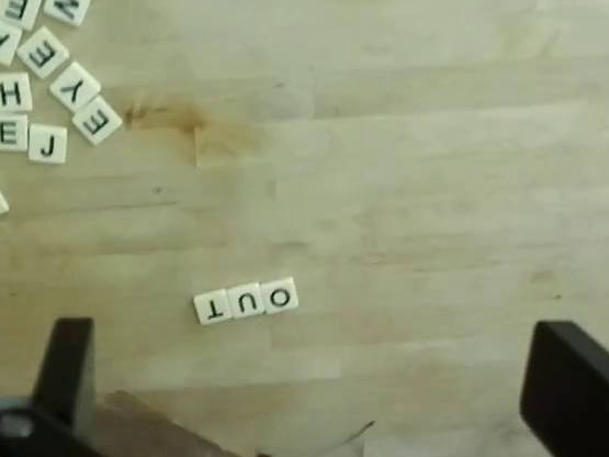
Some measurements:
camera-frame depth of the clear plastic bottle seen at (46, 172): no clear plastic bottle in view
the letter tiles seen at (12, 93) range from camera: 375 mm
